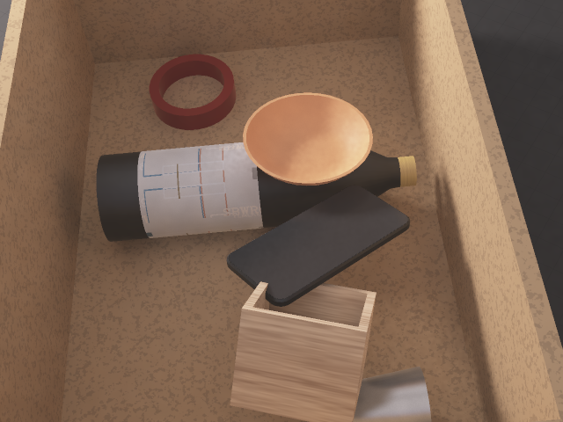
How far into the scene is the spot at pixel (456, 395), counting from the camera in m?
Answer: 0.730 metres
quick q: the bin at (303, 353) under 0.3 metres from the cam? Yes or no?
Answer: no
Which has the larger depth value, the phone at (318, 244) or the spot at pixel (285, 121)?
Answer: the spot at pixel (285, 121)
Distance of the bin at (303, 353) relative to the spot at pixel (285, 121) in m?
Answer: 0.281 metres
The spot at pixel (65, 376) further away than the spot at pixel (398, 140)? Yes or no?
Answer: no
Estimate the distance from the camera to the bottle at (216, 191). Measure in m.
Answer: 0.782 metres
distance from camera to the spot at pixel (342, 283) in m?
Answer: 0.804 metres
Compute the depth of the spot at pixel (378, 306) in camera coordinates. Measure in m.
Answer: 0.787 metres
